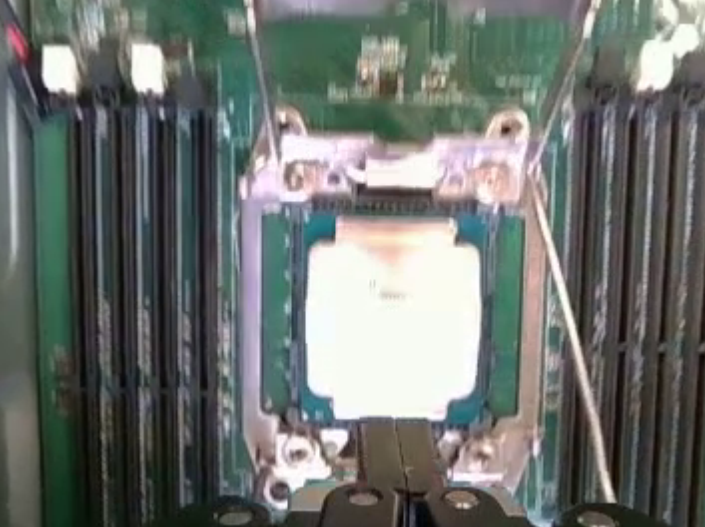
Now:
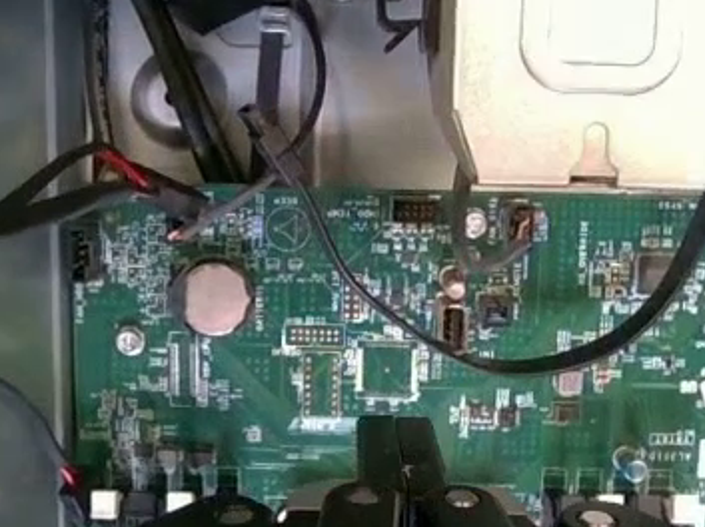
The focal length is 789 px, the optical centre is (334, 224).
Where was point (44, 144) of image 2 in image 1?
out of view
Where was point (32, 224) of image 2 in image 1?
out of view
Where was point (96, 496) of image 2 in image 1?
[50, 55]
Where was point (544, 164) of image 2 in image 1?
out of view
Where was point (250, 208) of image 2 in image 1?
out of view
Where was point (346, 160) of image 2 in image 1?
out of view
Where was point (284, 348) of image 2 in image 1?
out of view
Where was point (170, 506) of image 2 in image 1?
[137, 63]
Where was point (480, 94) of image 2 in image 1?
out of view
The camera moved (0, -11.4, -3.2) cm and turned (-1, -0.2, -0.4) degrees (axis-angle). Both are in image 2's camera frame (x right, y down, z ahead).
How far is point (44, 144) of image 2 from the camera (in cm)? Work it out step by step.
Same point in image 1: out of view, so can't triangulate
Depth by eye: about 20.4 cm
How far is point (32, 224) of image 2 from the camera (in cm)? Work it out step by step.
Same point in image 1: out of view, so can't triangulate
Depth by eye: about 14.0 cm
